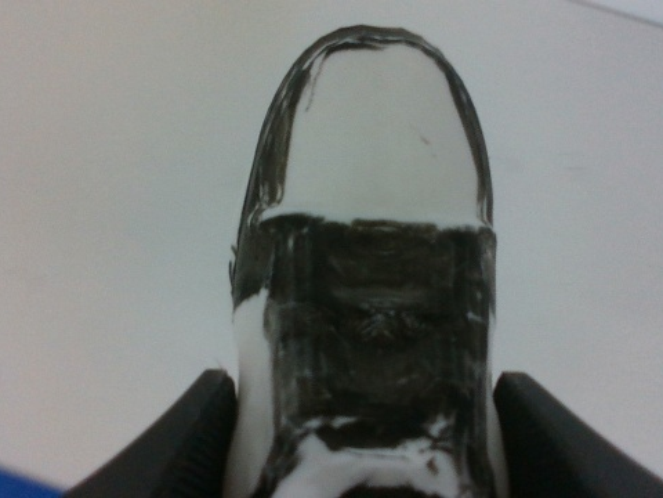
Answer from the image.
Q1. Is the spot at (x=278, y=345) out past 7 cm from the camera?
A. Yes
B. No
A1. A

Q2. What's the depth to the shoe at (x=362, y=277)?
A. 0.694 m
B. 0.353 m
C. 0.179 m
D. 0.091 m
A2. D

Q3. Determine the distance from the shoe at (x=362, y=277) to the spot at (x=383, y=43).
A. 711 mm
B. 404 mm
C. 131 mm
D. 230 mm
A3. D

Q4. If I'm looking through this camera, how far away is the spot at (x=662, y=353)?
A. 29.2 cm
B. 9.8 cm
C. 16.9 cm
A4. A

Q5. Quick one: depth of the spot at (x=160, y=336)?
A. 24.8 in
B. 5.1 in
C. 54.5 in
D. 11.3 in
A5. D

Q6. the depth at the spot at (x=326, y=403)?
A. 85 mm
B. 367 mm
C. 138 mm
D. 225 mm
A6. A

